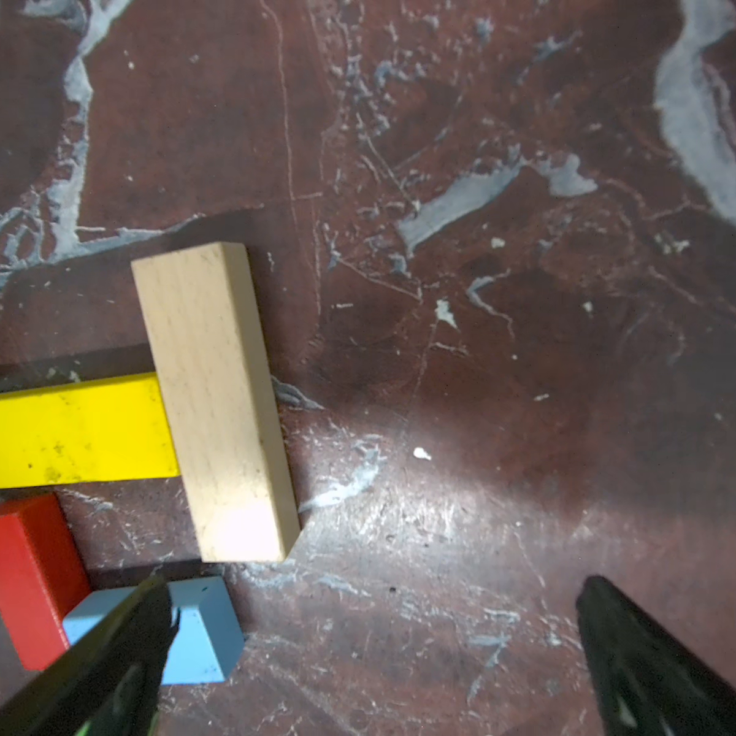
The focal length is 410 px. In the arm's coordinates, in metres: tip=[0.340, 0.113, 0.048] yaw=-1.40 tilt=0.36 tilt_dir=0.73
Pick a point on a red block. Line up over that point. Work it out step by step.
Red block: at (20, 538)
Spot straight below the gripper: (398, 512)
Offset right in the picture ≈ -0.134 m
Offset up in the picture ≈ -0.018 m
Picture right, in the arm's axes = (cos(yaw), sin(yaw)) = (cos(-1.40), sin(-1.40)) = (0.170, -0.985)
Picture up, in the arm's axes = (-sin(yaw), cos(yaw)) = (0.985, 0.170)
Move = offset right × picture right + offset up × picture up = -0.134 × (0.170, -0.985) + (-0.018) × (0.985, 0.170) = (-0.041, 0.129) m
New position = tip + move = (0.340, 0.113) + (-0.041, 0.129) = (0.299, 0.242) m
Length of the move = √((-0.041)² + 0.129²) = 0.135 m
Lined up before the move (within 0.02 m)? 0.135 ≥ 0.02, so no
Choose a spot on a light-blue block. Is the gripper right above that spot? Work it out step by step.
Light-blue block: at (208, 642)
Spot straight below the gripper: (398, 512)
Offset right in the picture ≈ -0.062 m
Offset up in the picture ≈ -0.045 m
Picture right, in the arm's axes = (cos(yaw), sin(yaw)) = (cos(-1.40), sin(-1.40)) = (0.170, -0.985)
Picture up, in the arm's axes = (-sin(yaw), cos(yaw)) = (0.985, 0.170)
Move = offset right × picture right + offset up × picture up = -0.062 × (0.170, -0.985) + (-0.045) × (0.985, 0.170) = (-0.055, 0.053) m
New position = tip + move = (0.340, 0.113) + (-0.055, 0.053) = (0.285, 0.166) m
Length of the move = √((-0.055)² + 0.053²) = 0.076 m
Lined up (within 0.02 m)? 0.076 ≥ 0.02, so no
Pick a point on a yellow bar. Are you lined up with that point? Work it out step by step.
Yellow bar: at (89, 430)
Spot straight below the gripper: (398, 512)
Offset right in the picture ≈ -0.098 m
Offset up in the picture ≈ 0.022 m
Picture right, in the arm's axes = (cos(yaw), sin(yaw)) = (cos(-1.40), sin(-1.40)) = (0.170, -0.985)
Picture up, in the arm's axes = (-sin(yaw), cos(yaw)) = (0.985, 0.170)
Move = offset right × picture right + offset up × picture up = -0.098 × (0.170, -0.985) + 0.022 × (0.985, 0.170) = (0.005, 0.100) m
New position = tip + move = (0.340, 0.113) + (0.005, 0.100) = (0.345, 0.213) m
Length of the move = √(0.005² + 0.100²) = 0.100 m
Lined up (within 0.02 m)? 0.100 ≥ 0.02, so no
